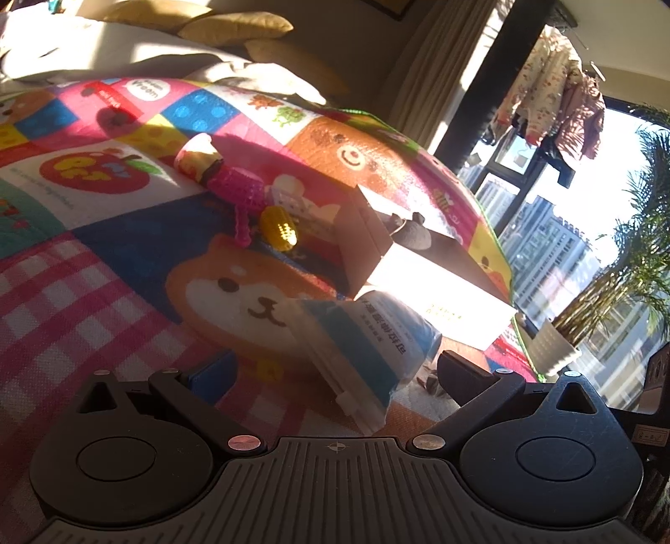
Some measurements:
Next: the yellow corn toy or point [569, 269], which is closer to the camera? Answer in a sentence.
The closer one is the yellow corn toy.

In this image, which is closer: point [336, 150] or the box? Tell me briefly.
Closer: the box

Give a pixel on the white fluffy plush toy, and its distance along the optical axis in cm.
I can't see the white fluffy plush toy here.

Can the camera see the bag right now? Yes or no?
Yes

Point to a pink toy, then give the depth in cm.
[238, 192], 33cm

